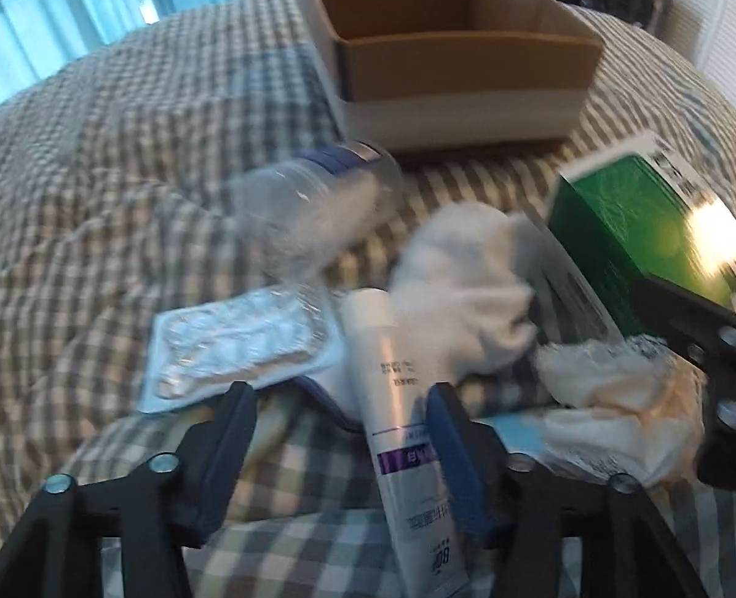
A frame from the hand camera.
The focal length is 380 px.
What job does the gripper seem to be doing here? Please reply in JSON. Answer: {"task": "picking up a white tube from a cluttered checkered cloth", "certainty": "likely"}
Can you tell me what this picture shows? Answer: Black gripper fingers reach over a checkered cloth scattered with a white tube, a blister pack, a clear plastic container, crumpled white material and a green box, with an open cardboard box behind them.
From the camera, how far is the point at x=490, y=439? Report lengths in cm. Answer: 8.6 cm
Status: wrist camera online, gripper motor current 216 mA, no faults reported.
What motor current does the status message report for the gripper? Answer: The gripper motor current is reported as 216 mA.
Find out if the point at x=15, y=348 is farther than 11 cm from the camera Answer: yes
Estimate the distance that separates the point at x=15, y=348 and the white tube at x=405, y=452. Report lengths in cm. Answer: 27.1 cm
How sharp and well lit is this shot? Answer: It is rather dim and a bit blurry, with a bright glare on one side of the green box.
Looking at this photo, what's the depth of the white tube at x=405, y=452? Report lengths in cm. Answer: 11.1 cm
